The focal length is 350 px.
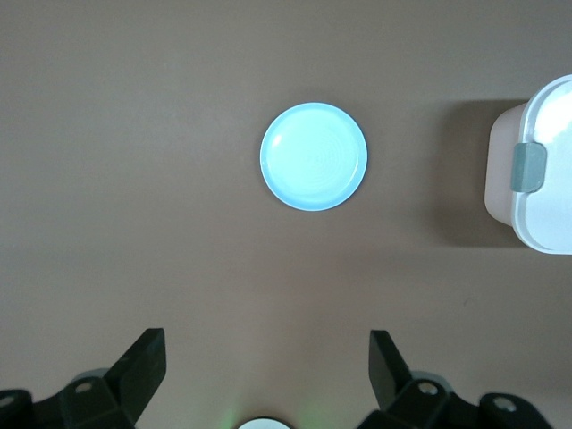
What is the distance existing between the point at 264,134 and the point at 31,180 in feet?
1.476

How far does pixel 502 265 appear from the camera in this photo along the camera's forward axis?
634mm

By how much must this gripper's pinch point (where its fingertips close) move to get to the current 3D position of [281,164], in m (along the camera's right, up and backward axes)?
(-0.002, 0.158, -0.450)

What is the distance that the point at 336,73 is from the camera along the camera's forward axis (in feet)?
1.942

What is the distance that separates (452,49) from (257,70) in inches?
13.01

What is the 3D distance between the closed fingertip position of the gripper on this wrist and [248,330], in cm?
54.4

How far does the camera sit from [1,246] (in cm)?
67.3

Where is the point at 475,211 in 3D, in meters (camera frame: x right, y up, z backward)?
(0.335, 0.013, -0.620)

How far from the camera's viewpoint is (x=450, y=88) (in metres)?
0.587

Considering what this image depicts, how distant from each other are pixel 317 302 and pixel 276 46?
467mm

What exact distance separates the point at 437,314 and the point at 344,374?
0.218m

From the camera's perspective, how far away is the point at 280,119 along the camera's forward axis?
0.595m

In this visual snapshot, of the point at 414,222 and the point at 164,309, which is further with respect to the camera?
the point at 164,309

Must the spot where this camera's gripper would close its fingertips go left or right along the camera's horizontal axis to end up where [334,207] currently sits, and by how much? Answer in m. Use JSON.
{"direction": "right", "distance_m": 0.094}

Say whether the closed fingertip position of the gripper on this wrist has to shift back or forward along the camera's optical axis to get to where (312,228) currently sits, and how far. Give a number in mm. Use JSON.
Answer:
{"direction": "forward", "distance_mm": 475}

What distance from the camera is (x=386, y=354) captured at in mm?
128

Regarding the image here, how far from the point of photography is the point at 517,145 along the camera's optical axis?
1.509 ft

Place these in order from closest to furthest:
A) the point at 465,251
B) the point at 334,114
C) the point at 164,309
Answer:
the point at 334,114
the point at 465,251
the point at 164,309

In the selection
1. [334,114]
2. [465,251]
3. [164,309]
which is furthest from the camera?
[164,309]

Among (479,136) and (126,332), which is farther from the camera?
(126,332)

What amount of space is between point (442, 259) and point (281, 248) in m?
0.298

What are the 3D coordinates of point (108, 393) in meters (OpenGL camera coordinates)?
(-0.054, -0.052, -0.102)

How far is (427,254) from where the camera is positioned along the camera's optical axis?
2.091 ft

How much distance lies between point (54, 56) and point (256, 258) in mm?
510

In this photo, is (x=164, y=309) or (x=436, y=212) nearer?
(x=436, y=212)

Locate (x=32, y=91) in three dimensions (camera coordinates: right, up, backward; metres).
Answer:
(-0.463, 0.229, -0.620)

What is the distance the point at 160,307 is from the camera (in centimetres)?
68.1
